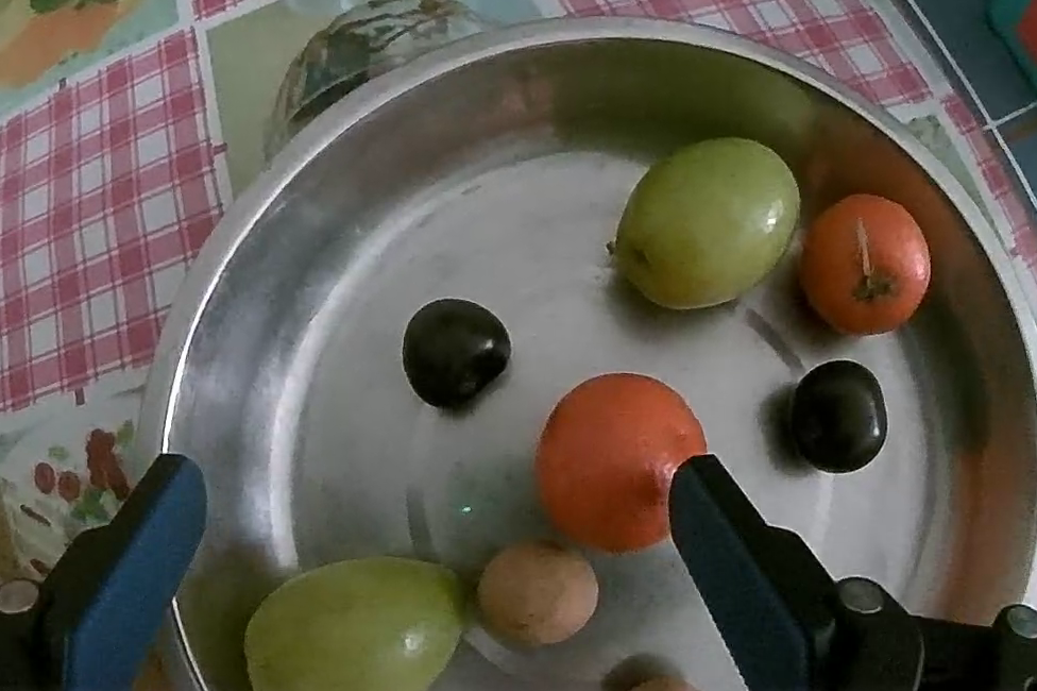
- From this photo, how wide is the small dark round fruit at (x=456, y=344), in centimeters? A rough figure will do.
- Looks like 3 cm.
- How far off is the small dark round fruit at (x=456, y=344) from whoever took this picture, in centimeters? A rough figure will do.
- Approximately 15 cm.
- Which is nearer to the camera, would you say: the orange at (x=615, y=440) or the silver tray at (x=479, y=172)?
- The orange sits closer.
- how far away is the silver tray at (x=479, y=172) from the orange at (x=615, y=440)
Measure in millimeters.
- Looks like 87 mm.
